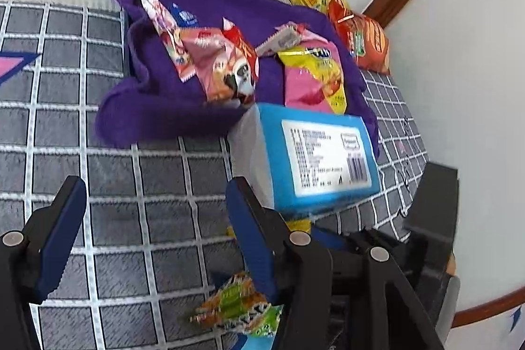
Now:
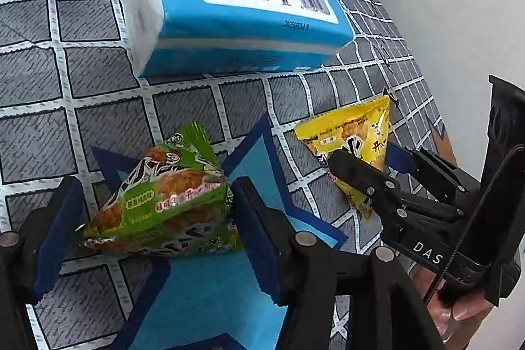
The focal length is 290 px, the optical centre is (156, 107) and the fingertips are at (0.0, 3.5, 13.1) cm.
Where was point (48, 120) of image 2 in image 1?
[185, 253]
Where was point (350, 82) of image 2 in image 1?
[372, 210]
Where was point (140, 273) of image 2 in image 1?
[230, 342]
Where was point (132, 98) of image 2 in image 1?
[234, 238]
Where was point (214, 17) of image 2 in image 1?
[299, 204]
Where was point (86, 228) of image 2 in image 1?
[198, 309]
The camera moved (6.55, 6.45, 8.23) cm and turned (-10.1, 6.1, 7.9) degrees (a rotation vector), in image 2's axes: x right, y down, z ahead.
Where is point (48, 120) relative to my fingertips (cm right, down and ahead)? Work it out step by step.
Match in image 1: (185, 253)
Lens distortion: too large to triangulate
Depth ≈ 13.4 cm
Right of the camera ≈ -5.2 cm
Down from the camera ≈ 0.6 cm
Offset = (right, down, depth) - fingertips = (-5.2, 0.6, 13.4) - (0.0, 3.5, 13.1) = (-5.2, -2.9, 0.3) cm
Would the fingertips close on that exact spot? no
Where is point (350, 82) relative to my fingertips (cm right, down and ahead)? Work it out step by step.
Match in image 1: (372, 210)
Lens distortion: too large to triangulate
Depth ≈ 23.2 cm
Right of the camera ≈ 18.7 cm
Down from the camera ≈ -2.4 cm
Offset = (right, down, depth) - fingertips = (18.7, -2.4, 23.2) - (0.0, 3.5, 13.1) = (18.7, -5.9, 10.1) cm
Would the fingertips close on that exact spot? no
